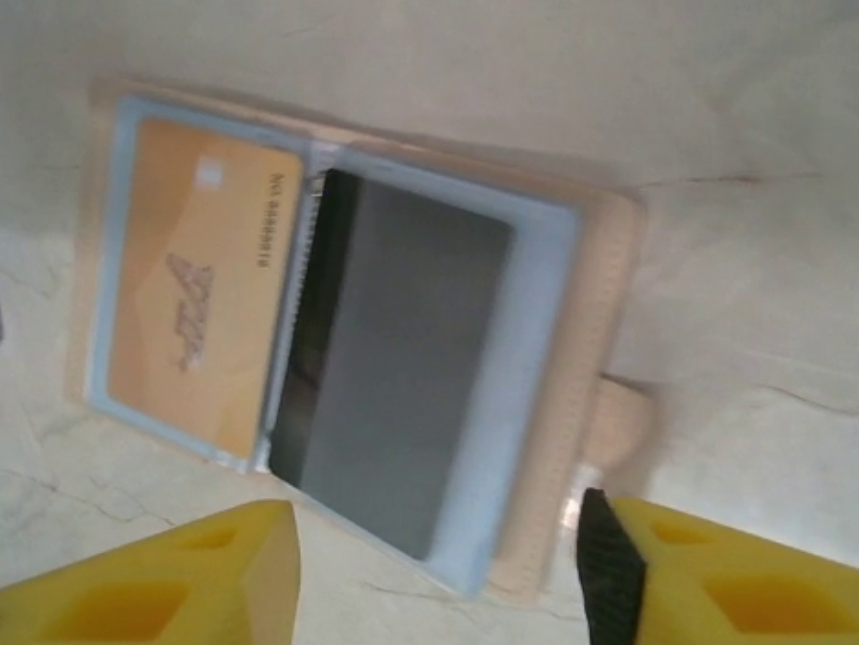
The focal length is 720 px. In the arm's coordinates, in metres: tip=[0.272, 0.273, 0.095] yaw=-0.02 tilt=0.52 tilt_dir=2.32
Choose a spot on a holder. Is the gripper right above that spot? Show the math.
Holder: at (577, 354)
Going straight down, the gripper lands at: (568, 382)
Offset right in the picture ≈ 0.002 m
Offset up in the picture ≈ 0.007 m
Picture right, in the arm's axes = (cos(yaw), sin(yaw)) = (cos(-0.02), sin(-0.02)) = (1.000, -0.020)
Picture up, in the arm's axes = (-sin(yaw), cos(yaw)) = (0.020, 1.000)
Move = offset right × picture right + offset up × picture up = 0.002 × (1.000, -0.020) + 0.007 × (0.020, 1.000) = (0.002, 0.007) m
New position = tip + move = (0.272, 0.273) + (0.002, 0.007) = (0.274, 0.280) m
Distance to move = √(0.002² + 0.007²) = 0.007 m
Lined up (within 0.02 m)? 0.007 < 0.02, so yes
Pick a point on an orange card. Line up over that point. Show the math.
Orange card: at (193, 290)
Going straight down, the gripper lands at: (568, 382)
Offset right in the picture ≈ -0.102 m
Offset up in the picture ≈ 0.018 m
Picture right, in the arm's axes = (cos(yaw), sin(yaw)) = (cos(-0.02), sin(-0.02)) = (1.000, -0.020)
Picture up, in the arm's axes = (-sin(yaw), cos(yaw)) = (0.020, 1.000)
Move = offset right × picture right + offset up × picture up = -0.102 × (1.000, -0.020) + 0.018 × (0.020, 1.000) = (-0.102, 0.020) m
New position = tip + move = (0.272, 0.273) + (-0.102, 0.020) = (0.170, 0.293) m
Distance to move = √((-0.102)² + 0.020²) = 0.104 m
Already lined up (within 0.02 m)? 0.104 ≥ 0.02, so no
